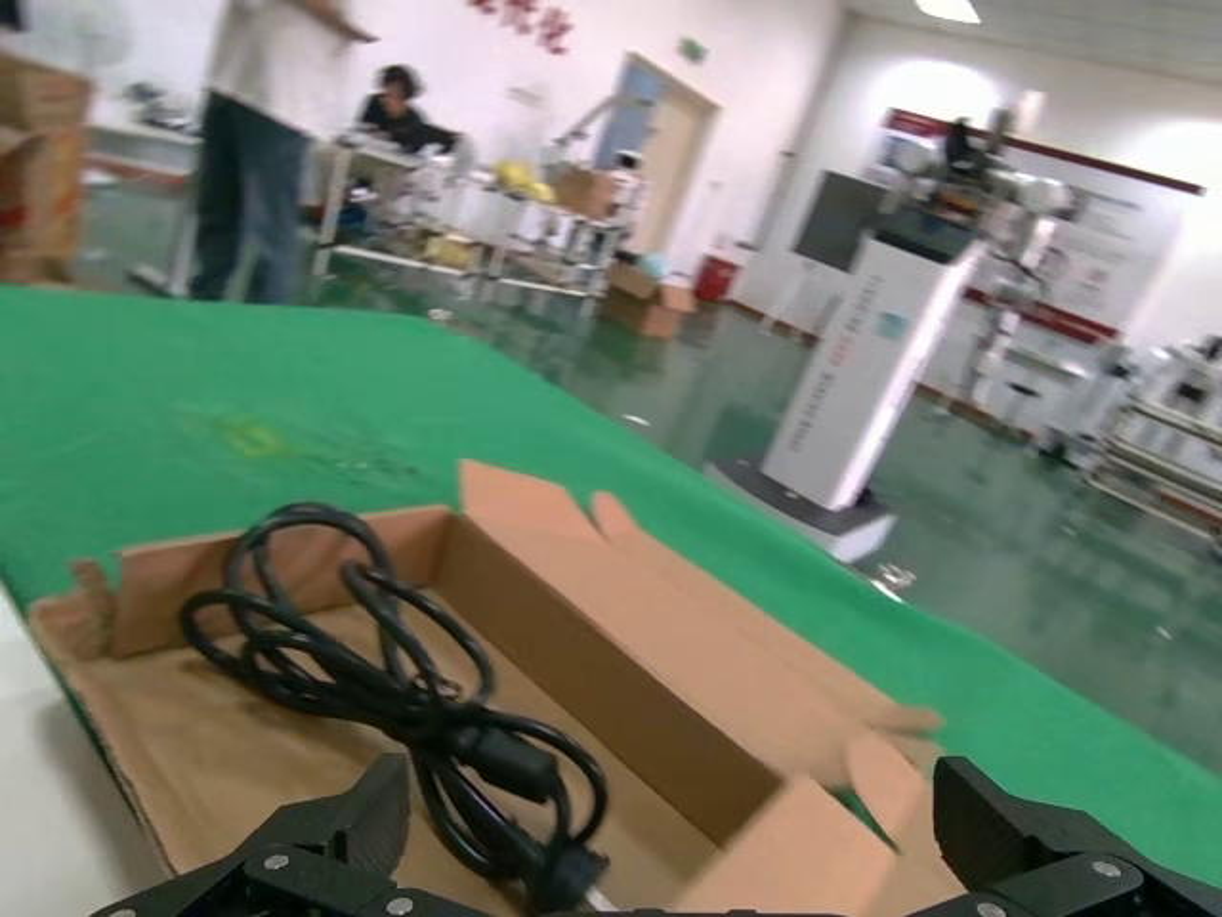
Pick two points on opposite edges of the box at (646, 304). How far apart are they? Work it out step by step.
Actual span ≈ 60.1 cm
Edges: (610, 289), (682, 319)
Span in pixels = sqrt((682 - 610)^2 + (319 - 289)^2) = 78 px
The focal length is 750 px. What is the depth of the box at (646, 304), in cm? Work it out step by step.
Distance = focal length * actual span / span in pixels = 750 * 60.1 / 78 = 577.9 cm
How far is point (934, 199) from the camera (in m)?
2.325
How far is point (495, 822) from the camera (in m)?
0.280
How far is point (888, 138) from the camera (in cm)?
632.1
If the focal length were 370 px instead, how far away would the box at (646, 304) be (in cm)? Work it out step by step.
Distance = focal length * actual span / span in pixels = 370 * 60.1 / 78 = 285.1 cm
